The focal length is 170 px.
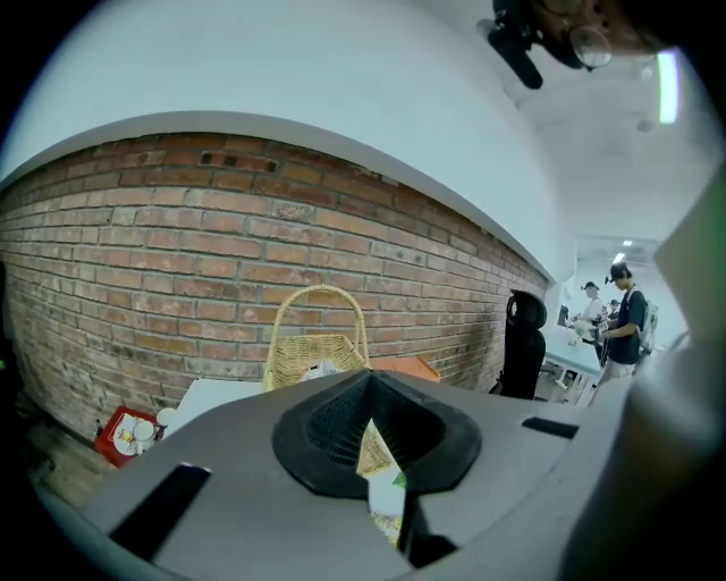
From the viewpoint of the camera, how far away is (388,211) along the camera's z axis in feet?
1.755

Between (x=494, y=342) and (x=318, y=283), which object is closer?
(x=318, y=283)

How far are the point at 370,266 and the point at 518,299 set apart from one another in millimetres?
778

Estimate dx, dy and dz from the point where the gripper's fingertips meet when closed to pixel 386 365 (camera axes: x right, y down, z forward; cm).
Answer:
(6.1, 20.5, 43.6)

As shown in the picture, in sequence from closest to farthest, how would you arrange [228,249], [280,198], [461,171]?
1. [228,249]
2. [280,198]
3. [461,171]

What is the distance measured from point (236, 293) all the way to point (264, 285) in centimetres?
8.0

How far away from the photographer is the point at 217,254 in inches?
13.92

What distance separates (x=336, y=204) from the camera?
1.520 ft

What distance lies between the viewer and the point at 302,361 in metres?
0.310

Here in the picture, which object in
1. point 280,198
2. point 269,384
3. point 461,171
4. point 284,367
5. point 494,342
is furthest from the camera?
point 494,342

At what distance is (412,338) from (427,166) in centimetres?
60.9

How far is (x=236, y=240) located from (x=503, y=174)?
3.661ft

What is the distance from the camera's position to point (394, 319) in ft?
2.005

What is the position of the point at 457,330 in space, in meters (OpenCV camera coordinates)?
(0.467, 0.210, 0.796)

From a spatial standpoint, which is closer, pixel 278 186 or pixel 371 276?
pixel 278 186

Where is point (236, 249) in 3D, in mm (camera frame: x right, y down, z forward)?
(-334, -105, 373)

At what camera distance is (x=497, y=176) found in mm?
579

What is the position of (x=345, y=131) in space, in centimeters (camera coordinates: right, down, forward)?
(-4.7, -36.2, 30.5)

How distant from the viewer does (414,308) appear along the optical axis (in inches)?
25.39

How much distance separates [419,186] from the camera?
492mm

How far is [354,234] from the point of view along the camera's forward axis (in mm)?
501

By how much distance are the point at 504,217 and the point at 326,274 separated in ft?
2.694

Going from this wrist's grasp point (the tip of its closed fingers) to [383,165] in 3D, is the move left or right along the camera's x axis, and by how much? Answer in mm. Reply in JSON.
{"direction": "right", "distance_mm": 42}

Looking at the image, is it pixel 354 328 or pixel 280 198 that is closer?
pixel 280 198

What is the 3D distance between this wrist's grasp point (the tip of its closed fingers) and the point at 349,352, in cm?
23.3

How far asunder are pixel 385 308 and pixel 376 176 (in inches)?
17.45

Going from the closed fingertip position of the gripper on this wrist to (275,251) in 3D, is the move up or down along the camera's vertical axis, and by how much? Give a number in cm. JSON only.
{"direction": "up", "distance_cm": 15.5}
